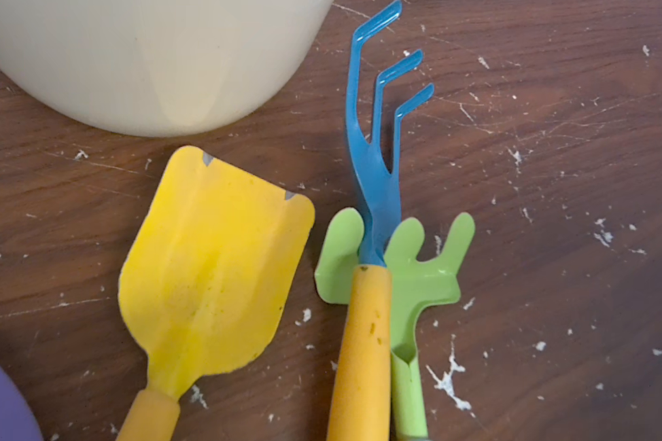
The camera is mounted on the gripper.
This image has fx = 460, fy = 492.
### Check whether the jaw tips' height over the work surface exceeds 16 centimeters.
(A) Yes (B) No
B

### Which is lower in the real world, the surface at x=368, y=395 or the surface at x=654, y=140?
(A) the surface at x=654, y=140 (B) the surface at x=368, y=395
A

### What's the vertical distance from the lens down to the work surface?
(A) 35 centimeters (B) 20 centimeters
B

